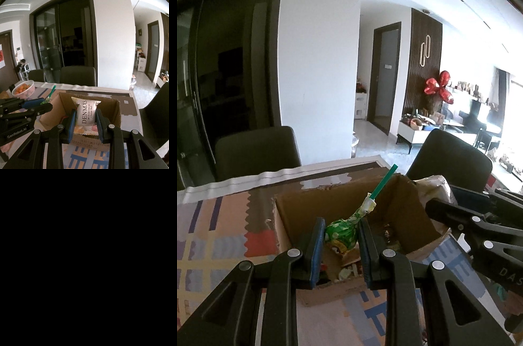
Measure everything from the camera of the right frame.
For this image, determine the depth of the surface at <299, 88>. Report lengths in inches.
41.5
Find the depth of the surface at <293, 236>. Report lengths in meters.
0.291
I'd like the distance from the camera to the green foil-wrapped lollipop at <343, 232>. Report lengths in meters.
0.109
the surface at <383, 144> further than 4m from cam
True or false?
False
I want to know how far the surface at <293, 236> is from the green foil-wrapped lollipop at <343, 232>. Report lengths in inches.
8.9
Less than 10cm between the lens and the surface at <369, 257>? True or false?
True
